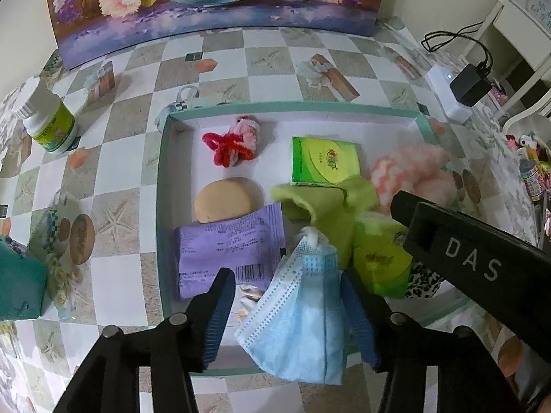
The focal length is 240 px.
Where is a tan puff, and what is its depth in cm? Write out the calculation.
Position in the image: (225, 203)
Endpoints: (194, 205), (249, 195)
Size in pixels = √((249 − 194)² + (205 − 195)²) = 56 px
Physical size ≈ 4.8 cm
Depth = focal length × physical size ÷ size in pixels = 240 × 4.8 ÷ 56 = 20.6 cm
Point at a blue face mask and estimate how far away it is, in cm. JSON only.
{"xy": [307, 318], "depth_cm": 12.7}
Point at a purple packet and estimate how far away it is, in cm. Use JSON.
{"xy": [229, 252], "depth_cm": 16.4}
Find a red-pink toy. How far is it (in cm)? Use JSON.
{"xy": [232, 139], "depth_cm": 20.7}
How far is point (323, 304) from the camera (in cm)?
12.4
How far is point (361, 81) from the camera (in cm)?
28.7
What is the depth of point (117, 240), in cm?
18.7
